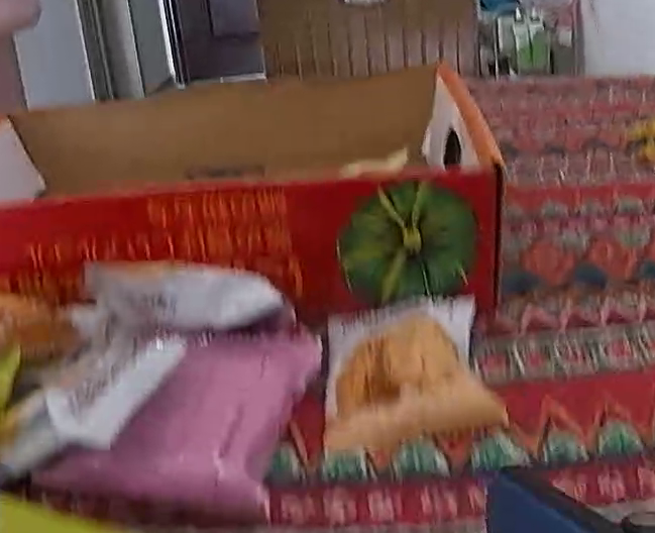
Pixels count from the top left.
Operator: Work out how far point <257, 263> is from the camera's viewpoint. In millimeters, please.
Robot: Looking through the camera, point <257, 263> is about 314 mm away.
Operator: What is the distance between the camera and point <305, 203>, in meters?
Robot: In camera coordinates, point <305, 203> has a depth of 0.301 m.
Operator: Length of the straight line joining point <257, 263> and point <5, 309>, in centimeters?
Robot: distance from point <257, 263> to point <5, 309> is roughly 10.6 cm
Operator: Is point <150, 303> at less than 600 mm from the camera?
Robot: yes
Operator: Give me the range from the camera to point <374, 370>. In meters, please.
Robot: The camera is separated from point <374, 370> by 0.275 m.
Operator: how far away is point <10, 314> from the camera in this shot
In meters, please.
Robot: From the lens, point <10, 314> is about 0.280 m away.
